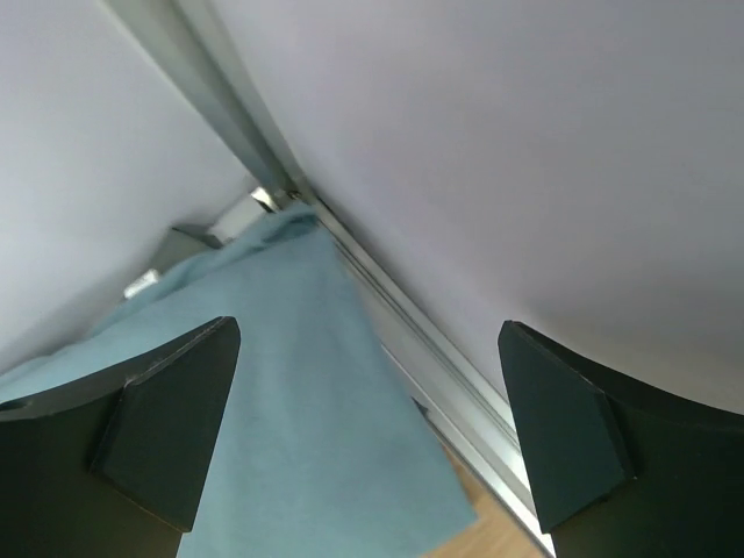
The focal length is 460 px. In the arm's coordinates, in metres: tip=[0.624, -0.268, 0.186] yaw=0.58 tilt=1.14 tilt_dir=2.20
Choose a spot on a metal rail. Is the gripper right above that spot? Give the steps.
Metal rail: pixel (407, 343)
Where the gripper would land: (395, 365)
Offset right in the picture ≈ 0.008 m
Offset up in the picture ≈ 0.015 m
Picture right, in the arm's axes = (cos(yaw), sin(yaw)) = (cos(0.58), sin(0.58)) = (0.836, 0.548)
Picture up, in the arm's axes = (-sin(yaw), cos(yaw)) = (-0.548, 0.836)
Move = offset right * picture right + offset up * picture up = 0.008 * (0.836, 0.548) + 0.015 * (-0.548, 0.836) = (-0.002, 0.017) m
New position = tip + move = (0.624, -0.268) + (-0.002, 0.017) = (0.622, -0.251) m
Length of the move = sqrt((-0.002)^2 + 0.017^2) = 0.017 m
Lined up (within 0.02 m)? 0.017 < 0.02, so yes
